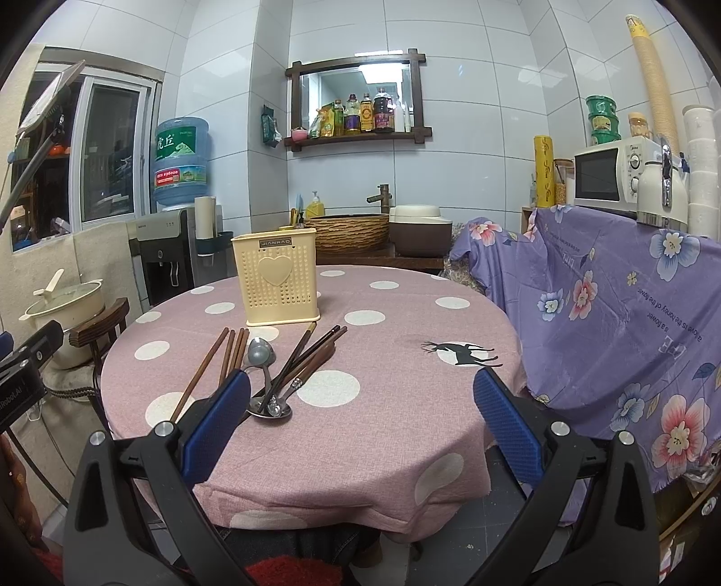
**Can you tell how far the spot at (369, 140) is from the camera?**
128.8 centimetres

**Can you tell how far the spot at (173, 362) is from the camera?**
33.1 centimetres

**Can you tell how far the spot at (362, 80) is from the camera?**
118.4 centimetres

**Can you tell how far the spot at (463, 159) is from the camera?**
123.7 centimetres

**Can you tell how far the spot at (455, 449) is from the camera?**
20.7 centimetres

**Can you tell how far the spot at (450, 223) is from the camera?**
92.1 centimetres

